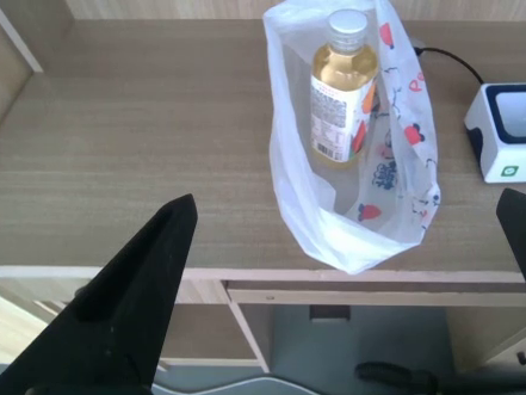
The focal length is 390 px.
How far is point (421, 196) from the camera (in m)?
0.42
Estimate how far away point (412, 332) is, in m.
1.11
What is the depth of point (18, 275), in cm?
44.1
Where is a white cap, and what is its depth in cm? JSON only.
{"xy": [347, 22], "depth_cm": 36.0}
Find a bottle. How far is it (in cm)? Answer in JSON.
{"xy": [345, 66], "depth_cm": 38.0}
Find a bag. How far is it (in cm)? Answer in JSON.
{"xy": [328, 209], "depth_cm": 37.0}
